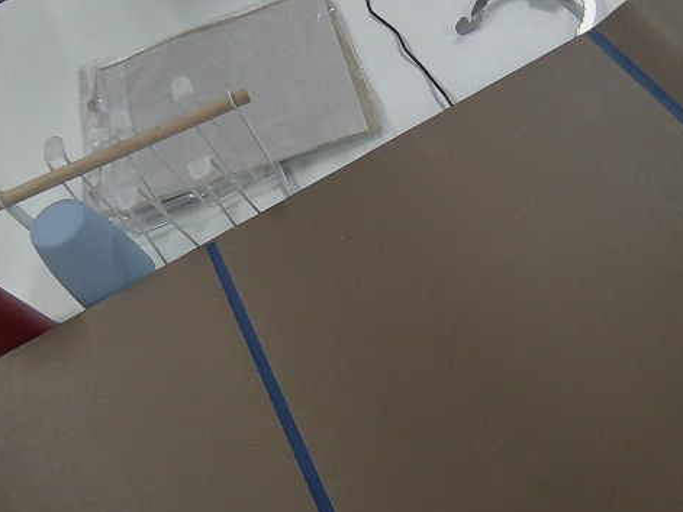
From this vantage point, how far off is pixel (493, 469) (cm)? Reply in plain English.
The picture puts pixel (493, 469) at a depth of 46.0 centimeters.
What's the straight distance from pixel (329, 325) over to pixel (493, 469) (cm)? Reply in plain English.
Between pixel (329, 325) and pixel (493, 469), the distance is 16.9 centimeters.
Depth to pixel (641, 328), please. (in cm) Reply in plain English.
The camera depth at pixel (641, 328) is 47.9 centimeters.
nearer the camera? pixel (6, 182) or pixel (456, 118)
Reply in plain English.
Comparing how far pixel (6, 182) and pixel (456, 118) are from the camera, the nearer is pixel (456, 118).
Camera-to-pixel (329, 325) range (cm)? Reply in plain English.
The estimated depth of pixel (329, 325) from the camera is 54.5 centimeters.
